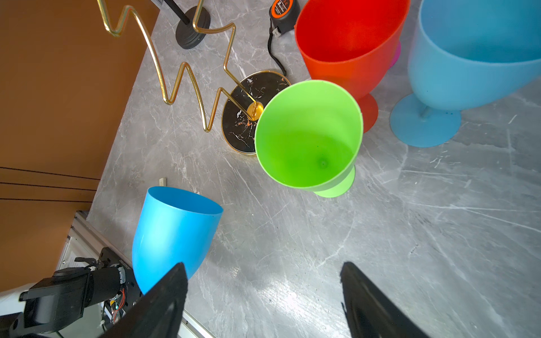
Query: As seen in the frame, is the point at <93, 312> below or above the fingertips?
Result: Below.
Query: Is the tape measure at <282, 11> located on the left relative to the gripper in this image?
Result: No.
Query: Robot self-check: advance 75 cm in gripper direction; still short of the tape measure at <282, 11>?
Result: No.
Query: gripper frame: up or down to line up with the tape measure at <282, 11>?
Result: Up.
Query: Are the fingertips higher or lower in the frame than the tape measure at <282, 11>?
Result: Lower.
